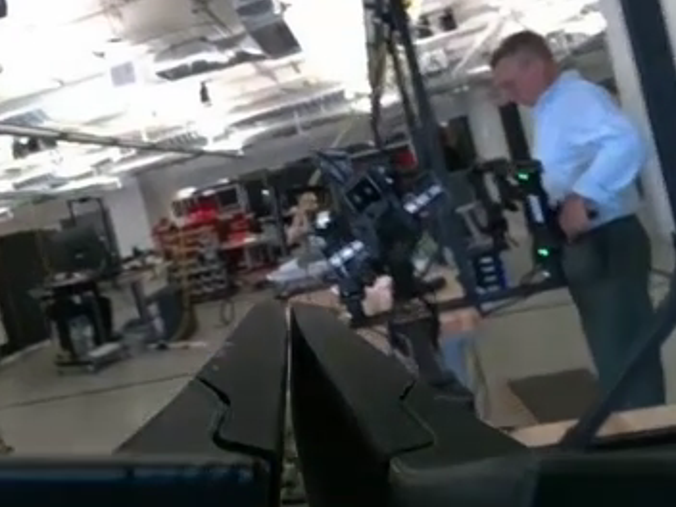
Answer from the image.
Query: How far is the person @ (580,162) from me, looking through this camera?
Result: ~2.21 m
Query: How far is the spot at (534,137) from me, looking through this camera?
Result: ~2.33 m
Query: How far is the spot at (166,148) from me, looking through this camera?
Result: ~5.12 m
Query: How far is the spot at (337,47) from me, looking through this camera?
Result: ~5.10 m
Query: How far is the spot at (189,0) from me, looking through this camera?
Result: ~4.10 m
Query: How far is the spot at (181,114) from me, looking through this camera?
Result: ~5.05 m
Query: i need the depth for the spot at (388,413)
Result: ~0.07 m
